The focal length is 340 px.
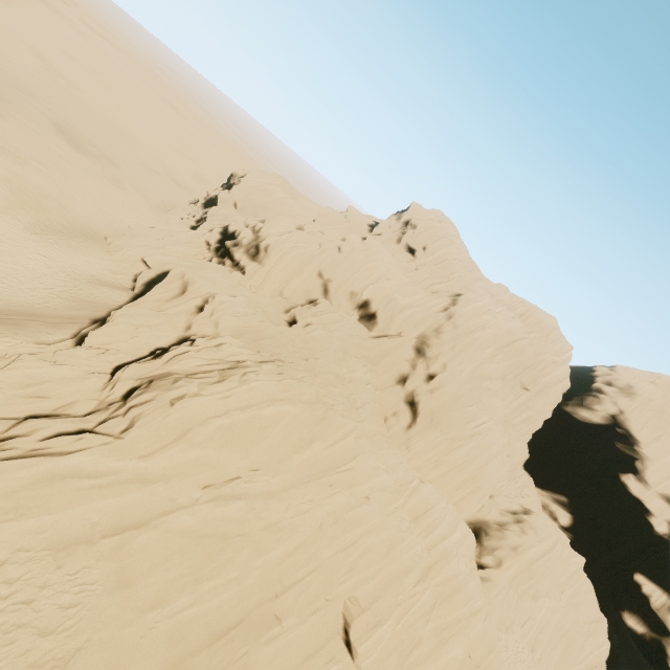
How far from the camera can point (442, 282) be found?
35625mm

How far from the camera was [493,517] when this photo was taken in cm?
2919

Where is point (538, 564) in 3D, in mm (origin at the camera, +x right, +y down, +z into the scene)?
(15537, 17534, 25562)

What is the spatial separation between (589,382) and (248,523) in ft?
141

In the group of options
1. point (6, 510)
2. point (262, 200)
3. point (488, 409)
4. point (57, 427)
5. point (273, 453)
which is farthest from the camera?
point (262, 200)

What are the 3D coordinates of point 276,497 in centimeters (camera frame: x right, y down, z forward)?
(-266, 744, 1531)

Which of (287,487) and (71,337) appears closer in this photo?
(287,487)

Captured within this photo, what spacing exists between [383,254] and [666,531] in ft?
119

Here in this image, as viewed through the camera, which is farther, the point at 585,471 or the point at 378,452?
the point at 585,471

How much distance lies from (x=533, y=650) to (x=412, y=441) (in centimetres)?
1598

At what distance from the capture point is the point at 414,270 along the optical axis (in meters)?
35.7

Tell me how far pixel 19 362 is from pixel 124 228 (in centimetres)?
3283

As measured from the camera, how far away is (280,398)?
15.0 meters

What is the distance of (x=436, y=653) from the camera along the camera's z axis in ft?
55.7

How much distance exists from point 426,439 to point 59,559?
2221 cm

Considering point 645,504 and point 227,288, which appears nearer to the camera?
point 227,288

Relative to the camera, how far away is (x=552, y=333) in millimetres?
39406

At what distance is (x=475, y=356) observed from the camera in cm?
3103

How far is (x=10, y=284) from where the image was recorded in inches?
989

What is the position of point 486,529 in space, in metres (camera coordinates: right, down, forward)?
(12.69, 16.29, 28.11)

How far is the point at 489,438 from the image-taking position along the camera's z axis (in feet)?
89.7

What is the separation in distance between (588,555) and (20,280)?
56.6 m

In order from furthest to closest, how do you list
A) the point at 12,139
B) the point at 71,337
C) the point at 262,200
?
the point at 262,200 → the point at 12,139 → the point at 71,337
